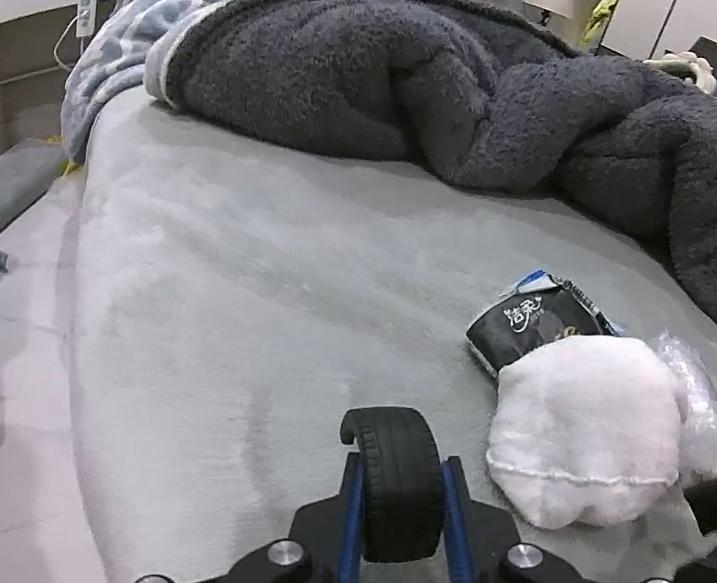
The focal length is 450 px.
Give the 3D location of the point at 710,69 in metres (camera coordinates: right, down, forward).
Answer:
(1.365, -0.980, 1.240)

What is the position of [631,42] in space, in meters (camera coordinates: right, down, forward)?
(1.340, -1.356, 1.754)

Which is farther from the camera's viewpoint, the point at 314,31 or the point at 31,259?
the point at 31,259

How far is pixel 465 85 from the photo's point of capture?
332mm

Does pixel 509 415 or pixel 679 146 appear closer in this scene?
pixel 509 415

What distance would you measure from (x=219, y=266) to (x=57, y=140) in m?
1.441

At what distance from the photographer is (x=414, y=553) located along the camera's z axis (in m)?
0.105

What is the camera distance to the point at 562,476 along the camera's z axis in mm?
130

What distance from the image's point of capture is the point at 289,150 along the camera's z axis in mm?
363

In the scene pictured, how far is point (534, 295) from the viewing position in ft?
0.642

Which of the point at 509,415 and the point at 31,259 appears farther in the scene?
the point at 31,259

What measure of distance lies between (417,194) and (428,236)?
0.061 metres

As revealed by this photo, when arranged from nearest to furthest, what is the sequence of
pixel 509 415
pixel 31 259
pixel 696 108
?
1. pixel 509 415
2. pixel 696 108
3. pixel 31 259

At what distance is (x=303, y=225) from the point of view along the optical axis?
273 mm

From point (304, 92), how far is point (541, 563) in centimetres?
34.0

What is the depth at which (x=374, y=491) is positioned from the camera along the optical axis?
10.3cm

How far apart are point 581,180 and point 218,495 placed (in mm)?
381

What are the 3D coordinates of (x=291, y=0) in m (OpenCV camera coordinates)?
(-0.068, -0.276, 0.357)

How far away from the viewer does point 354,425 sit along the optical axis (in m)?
0.122

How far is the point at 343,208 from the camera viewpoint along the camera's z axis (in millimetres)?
298

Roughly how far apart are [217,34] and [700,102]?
0.433 m

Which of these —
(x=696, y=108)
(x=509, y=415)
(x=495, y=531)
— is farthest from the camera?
(x=696, y=108)

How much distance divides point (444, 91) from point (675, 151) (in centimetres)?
19.8
